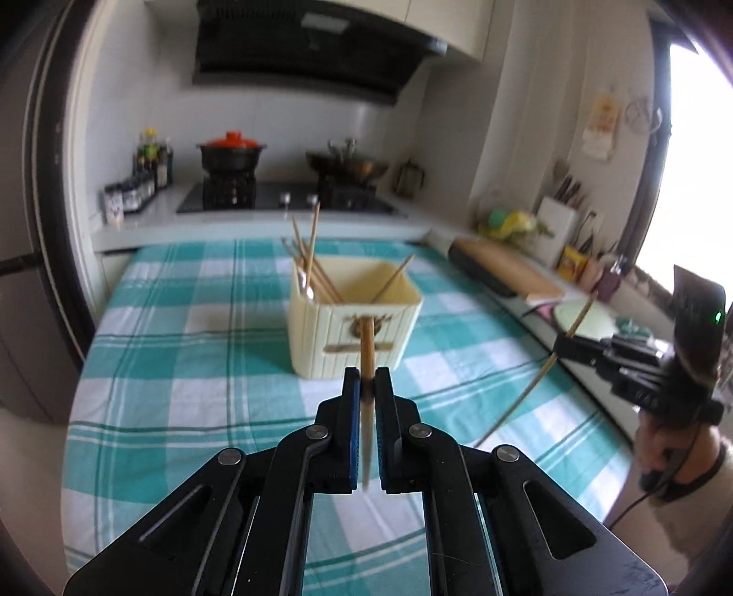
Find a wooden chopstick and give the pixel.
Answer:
[367,349]

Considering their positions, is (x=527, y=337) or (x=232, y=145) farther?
(x=232, y=145)

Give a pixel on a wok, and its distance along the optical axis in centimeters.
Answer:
(348, 165), 85.7 centimeters

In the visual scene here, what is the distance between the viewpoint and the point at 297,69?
2.591ft

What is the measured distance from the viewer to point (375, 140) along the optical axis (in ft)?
3.961

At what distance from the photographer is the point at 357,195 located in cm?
97.3

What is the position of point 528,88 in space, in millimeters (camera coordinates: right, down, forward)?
(689, -903, 777)

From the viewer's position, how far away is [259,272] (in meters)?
0.579

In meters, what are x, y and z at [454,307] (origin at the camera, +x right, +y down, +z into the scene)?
(0.205, 0.009, 0.620)

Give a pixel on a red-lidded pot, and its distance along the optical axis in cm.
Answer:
(232, 154), 73.2 cm

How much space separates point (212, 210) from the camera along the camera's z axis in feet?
2.262

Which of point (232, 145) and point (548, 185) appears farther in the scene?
point (548, 185)

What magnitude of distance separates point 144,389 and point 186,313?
0.567 ft

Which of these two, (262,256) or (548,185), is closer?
(262,256)

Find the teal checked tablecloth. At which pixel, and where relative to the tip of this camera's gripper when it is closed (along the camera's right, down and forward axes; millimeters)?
(183, 367), offset (-252, 54, 200)

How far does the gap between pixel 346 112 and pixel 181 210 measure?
85.9 centimetres

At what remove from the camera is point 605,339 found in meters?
0.180

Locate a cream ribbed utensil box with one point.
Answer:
(353, 330)

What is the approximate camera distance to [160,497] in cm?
18.1

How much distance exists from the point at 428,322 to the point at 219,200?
726mm

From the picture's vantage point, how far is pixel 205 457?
0.794ft

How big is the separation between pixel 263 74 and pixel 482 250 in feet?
3.378
